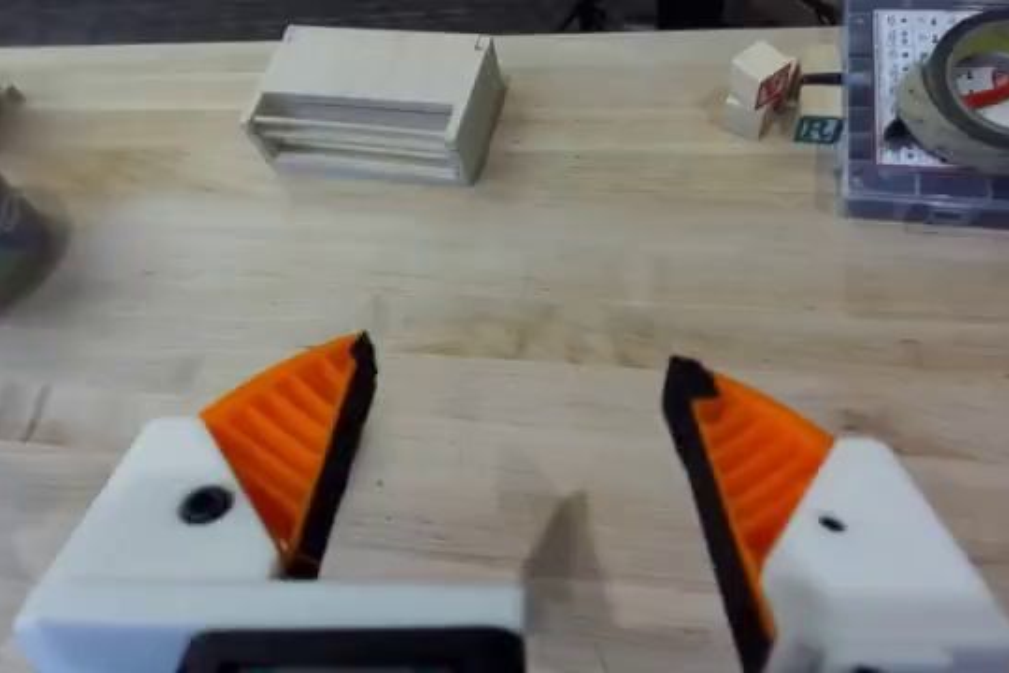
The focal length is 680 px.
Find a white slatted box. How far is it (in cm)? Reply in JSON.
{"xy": [378, 101], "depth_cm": 52.9}
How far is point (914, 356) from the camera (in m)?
0.433
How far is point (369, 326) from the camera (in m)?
0.502
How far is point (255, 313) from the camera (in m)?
0.523
